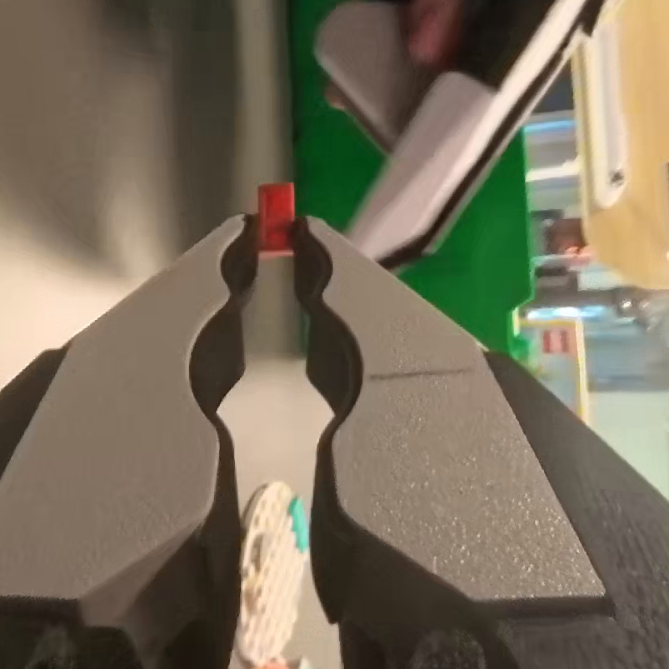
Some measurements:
range to the spot at x=299, y=205 (centimetres): 31.2
depth order the spot at x=488, y=391 vs the spot at x=510, y=36 - farther: spot at x=510, y=36
the spot at x=0, y=411 distance from lens (centimetres): 8.3
